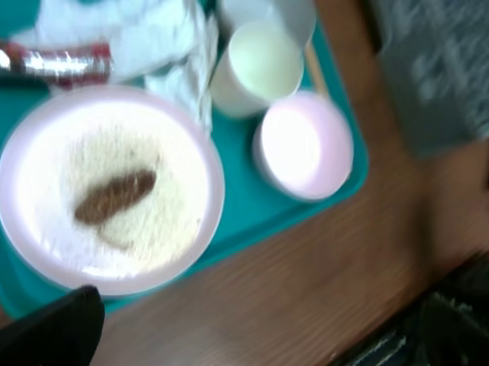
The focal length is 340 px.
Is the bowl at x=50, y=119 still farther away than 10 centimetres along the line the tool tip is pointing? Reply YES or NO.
YES
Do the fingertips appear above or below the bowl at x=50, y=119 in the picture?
below
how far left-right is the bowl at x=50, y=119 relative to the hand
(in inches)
7.1 inches to the left
